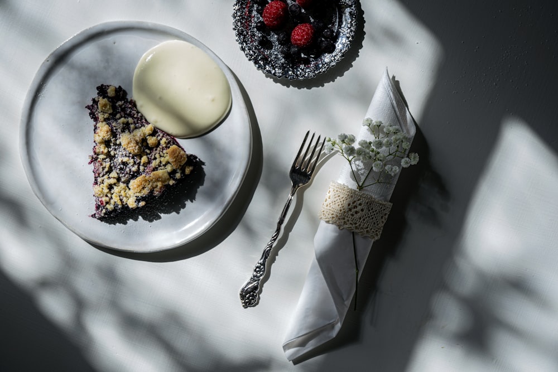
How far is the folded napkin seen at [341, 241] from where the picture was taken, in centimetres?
about 46.0 cm
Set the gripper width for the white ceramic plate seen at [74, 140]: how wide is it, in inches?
about 8.1 in
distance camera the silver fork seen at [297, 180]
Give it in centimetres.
about 47.4 cm
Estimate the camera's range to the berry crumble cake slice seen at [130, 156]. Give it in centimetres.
about 46.5 cm
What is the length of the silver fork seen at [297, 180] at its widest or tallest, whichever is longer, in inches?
about 6.5 in
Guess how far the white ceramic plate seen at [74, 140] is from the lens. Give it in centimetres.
about 47.9 cm
